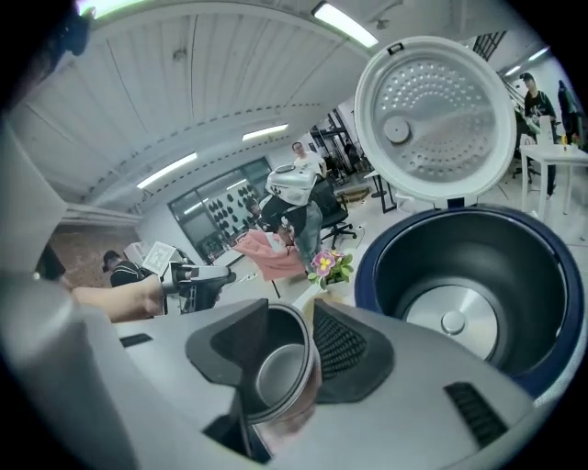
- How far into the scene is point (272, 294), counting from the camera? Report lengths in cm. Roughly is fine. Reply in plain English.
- Depth: 185 cm.
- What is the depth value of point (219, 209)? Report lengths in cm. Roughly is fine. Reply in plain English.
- Around 398 cm.
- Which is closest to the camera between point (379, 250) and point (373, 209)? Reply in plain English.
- I'd say point (379, 250).
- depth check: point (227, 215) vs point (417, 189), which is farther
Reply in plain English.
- Point (227, 215) is the more distant one.
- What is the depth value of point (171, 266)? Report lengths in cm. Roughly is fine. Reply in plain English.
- About 22 cm.
